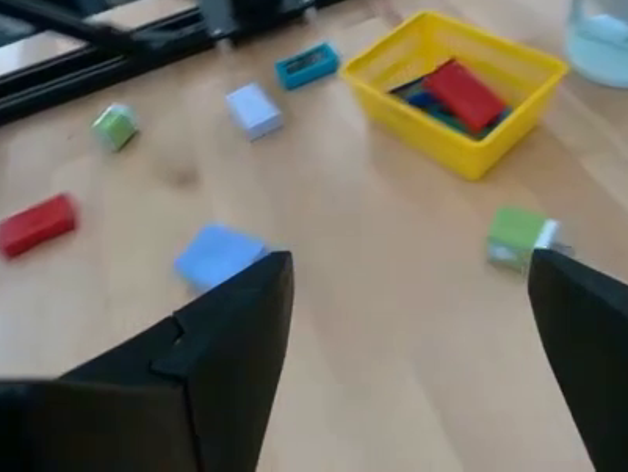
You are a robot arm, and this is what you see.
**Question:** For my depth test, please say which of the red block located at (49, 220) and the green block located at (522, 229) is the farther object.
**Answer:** red block

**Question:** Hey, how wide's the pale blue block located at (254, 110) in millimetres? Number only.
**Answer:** 37

